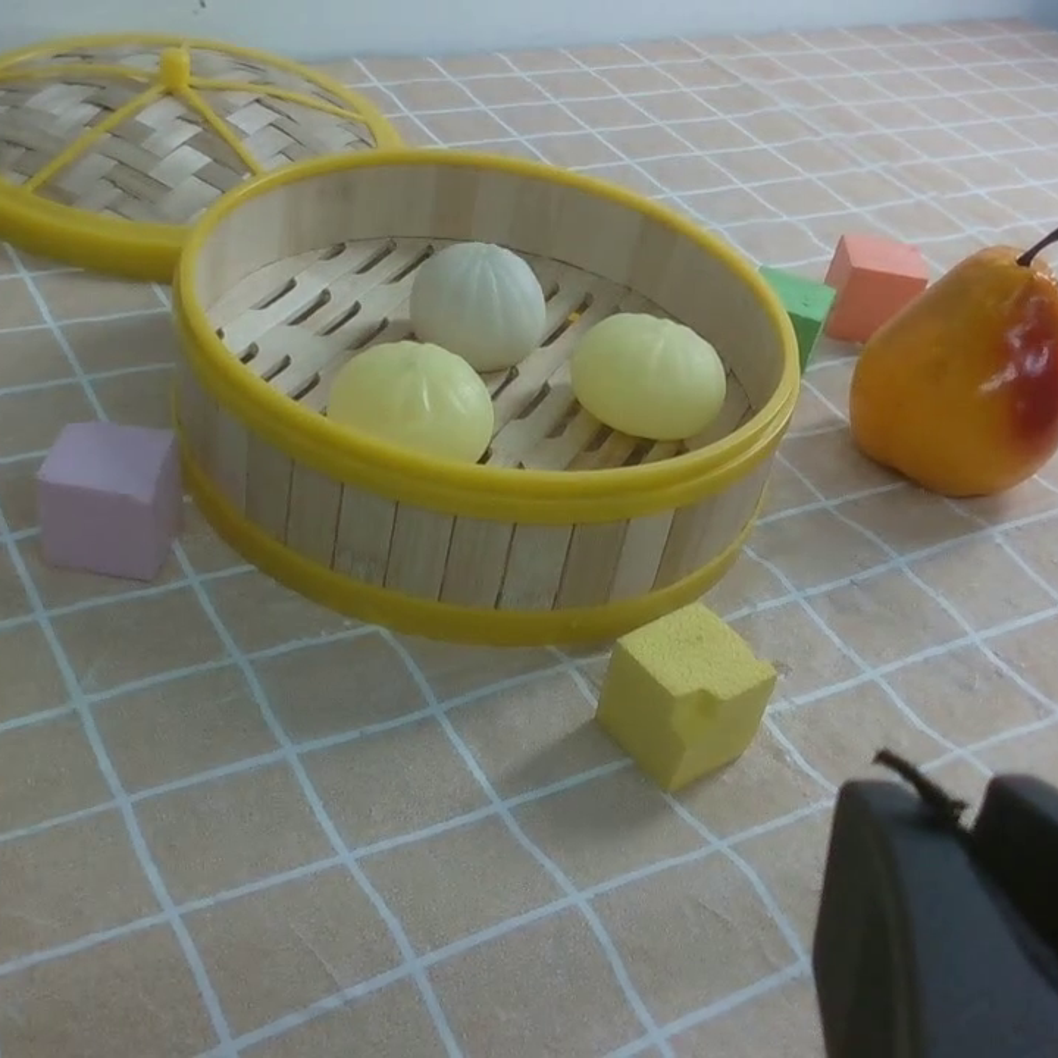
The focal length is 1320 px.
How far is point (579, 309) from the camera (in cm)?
56.3
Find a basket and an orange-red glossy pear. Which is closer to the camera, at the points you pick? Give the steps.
Basket: pixel (545, 545), depth ≈ 41.0 cm
Orange-red glossy pear: pixel (963, 387), depth ≈ 49.0 cm
Depths: 41.0 < 49.0
Closer: basket
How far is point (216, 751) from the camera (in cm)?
38.3
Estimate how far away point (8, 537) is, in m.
0.439
